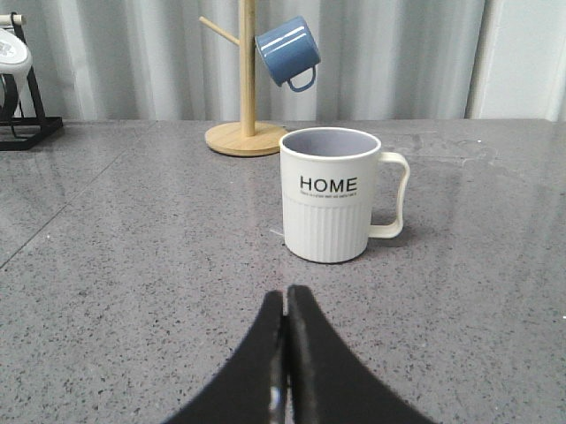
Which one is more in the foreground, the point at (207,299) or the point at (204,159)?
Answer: the point at (207,299)
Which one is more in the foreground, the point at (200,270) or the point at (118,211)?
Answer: the point at (200,270)
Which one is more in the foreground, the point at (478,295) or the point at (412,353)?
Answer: the point at (412,353)
